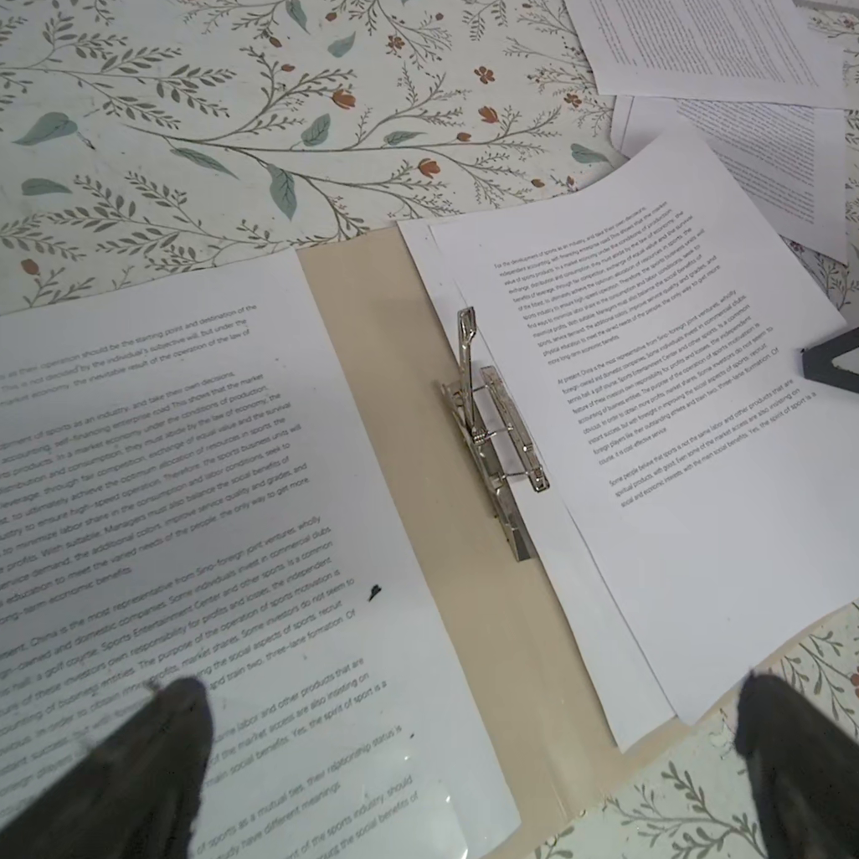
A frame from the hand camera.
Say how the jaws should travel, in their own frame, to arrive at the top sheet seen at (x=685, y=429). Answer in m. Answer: 0.131 to the right, then 0.092 down, then 0.243 forward
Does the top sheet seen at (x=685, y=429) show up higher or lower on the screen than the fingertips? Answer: Higher
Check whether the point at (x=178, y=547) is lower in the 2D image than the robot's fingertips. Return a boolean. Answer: False
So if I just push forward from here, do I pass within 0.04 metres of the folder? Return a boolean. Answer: False
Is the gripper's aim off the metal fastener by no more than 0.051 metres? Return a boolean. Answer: False
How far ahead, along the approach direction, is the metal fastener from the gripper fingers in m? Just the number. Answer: 0.207
